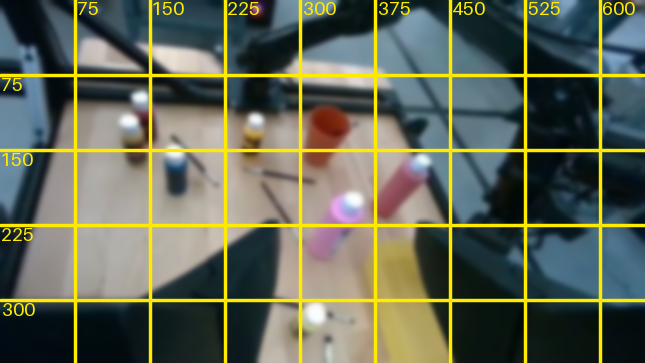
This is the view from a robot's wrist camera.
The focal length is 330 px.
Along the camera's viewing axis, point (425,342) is 53 cm out.
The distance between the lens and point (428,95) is 256 cm.
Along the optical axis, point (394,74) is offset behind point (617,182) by 227 cm.
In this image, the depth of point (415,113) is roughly 237 cm.
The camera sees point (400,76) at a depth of 260 cm.
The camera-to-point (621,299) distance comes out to 186 cm.
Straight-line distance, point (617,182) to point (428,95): 239 cm.
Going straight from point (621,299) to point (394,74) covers 204 cm.
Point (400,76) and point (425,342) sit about 239 cm from each other.
